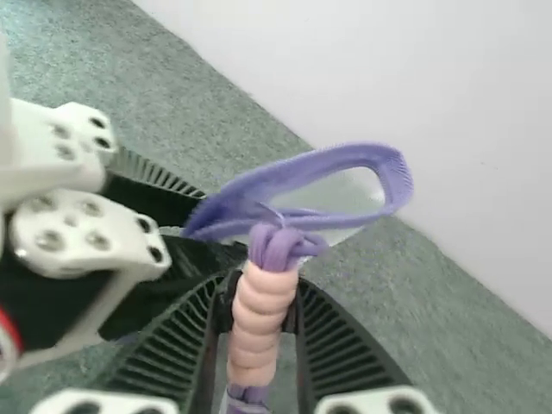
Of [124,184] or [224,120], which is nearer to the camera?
[124,184]

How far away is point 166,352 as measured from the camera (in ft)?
0.294

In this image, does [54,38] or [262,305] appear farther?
[54,38]

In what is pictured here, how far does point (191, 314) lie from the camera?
0.342ft

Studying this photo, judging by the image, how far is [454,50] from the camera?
388 mm

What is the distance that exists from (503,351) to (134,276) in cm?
46.6

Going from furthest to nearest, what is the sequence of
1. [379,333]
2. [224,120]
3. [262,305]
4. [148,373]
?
[224,120] → [379,333] → [262,305] → [148,373]

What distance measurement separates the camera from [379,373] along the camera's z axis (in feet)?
0.273

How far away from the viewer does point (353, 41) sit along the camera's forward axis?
0.429 meters

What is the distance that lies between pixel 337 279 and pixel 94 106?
31.2 cm

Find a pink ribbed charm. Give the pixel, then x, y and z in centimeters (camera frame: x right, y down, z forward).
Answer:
(258,314), at (-0.7, 3.1, 11.2)

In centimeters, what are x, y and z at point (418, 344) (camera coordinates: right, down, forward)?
(13.9, 14.1, 40.2)

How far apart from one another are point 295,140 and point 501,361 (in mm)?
355

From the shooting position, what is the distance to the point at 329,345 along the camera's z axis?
94 mm

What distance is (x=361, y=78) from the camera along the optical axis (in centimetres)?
44.8

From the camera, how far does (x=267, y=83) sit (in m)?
0.509

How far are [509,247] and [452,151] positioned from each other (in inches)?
5.70

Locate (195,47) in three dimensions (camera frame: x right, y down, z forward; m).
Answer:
(-0.120, -0.218, 0.531)
